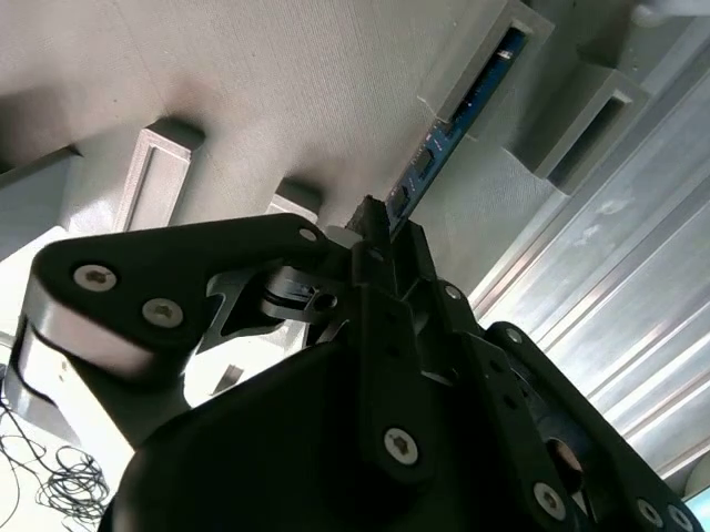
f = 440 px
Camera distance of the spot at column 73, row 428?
0.073 meters.

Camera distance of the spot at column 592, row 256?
0.181 meters.

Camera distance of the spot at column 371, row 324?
0.088 meters.

